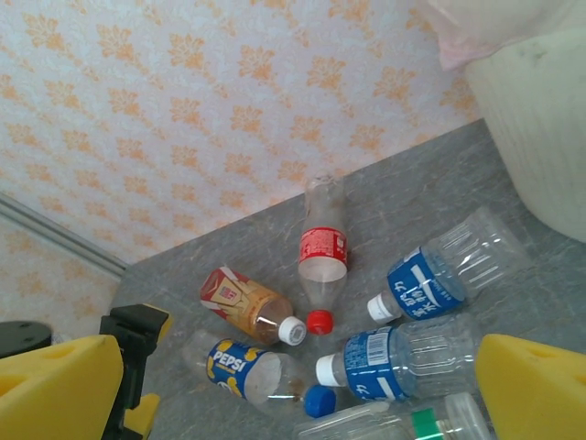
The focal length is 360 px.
Please report how much more distance separates the camera from the spot at 392,186 than from the spot at 82,419. In meters, please. Answer in JSON.
Answer:
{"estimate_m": 0.437}
i need the depth for the spot at 37,189
In meters, please. Answer in JSON.
Answer:
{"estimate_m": 0.723}
Estimate the camera's range to the spot at 10,230. In meters, please. Answer in JSON.
Answer:
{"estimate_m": 0.752}
